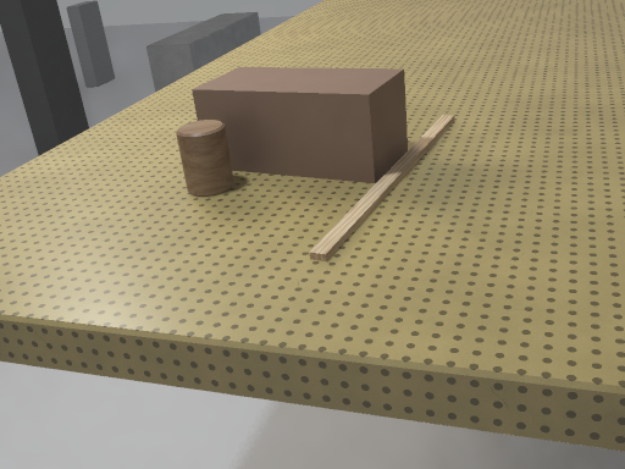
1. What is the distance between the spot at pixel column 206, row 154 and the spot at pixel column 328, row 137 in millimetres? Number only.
77
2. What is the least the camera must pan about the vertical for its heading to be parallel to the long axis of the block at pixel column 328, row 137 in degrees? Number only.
60
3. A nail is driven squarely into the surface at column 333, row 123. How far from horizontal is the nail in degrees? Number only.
0
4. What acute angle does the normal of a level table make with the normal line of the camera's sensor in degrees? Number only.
64
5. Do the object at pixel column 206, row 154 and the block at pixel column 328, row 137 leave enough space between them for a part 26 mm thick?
No
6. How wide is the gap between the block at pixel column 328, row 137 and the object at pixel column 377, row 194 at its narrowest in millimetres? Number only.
4
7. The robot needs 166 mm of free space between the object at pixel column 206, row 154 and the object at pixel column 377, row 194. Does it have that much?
No
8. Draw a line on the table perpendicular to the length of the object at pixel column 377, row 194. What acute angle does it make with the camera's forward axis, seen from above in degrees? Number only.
64
